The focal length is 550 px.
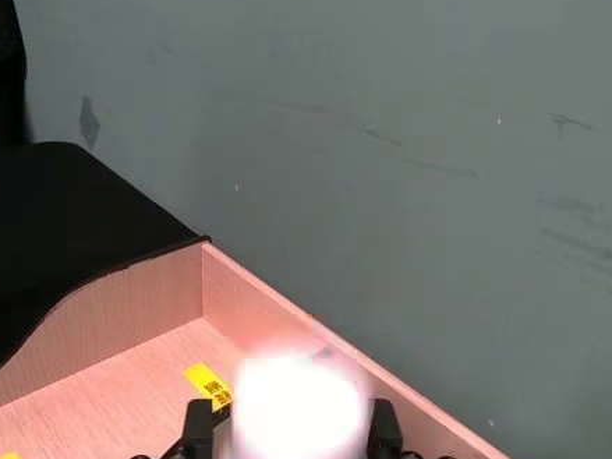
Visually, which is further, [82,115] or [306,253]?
[82,115]

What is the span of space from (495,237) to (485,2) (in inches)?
5.18

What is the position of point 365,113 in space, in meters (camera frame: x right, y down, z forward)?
(0.040, -0.079, 0.383)

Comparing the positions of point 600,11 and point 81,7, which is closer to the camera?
point 600,11

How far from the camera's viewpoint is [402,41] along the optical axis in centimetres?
34.6

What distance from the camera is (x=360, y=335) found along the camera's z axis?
450 millimetres

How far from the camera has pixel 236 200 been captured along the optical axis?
1.738 feet

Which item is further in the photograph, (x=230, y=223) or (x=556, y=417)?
(x=230, y=223)

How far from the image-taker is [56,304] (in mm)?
266

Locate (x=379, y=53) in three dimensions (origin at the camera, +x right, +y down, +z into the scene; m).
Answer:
(0.047, -0.113, 0.360)

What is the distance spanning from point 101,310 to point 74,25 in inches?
21.39

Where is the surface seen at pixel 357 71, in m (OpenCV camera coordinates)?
(0.034, -0.106, 0.378)

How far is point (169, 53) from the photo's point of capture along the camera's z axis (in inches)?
21.38

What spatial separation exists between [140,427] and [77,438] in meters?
0.030

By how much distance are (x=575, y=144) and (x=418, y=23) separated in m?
0.114

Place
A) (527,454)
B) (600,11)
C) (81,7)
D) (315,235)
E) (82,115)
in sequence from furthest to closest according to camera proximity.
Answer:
1. (82,115)
2. (81,7)
3. (315,235)
4. (527,454)
5. (600,11)

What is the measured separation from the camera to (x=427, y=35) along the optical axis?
13.06 inches

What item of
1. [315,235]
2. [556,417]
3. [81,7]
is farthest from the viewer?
[81,7]

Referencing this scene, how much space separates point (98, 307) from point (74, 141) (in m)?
0.594

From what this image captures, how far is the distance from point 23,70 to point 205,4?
1.821ft

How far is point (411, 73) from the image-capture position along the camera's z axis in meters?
0.347

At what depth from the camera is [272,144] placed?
1.524 feet

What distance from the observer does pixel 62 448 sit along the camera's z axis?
0.805 feet
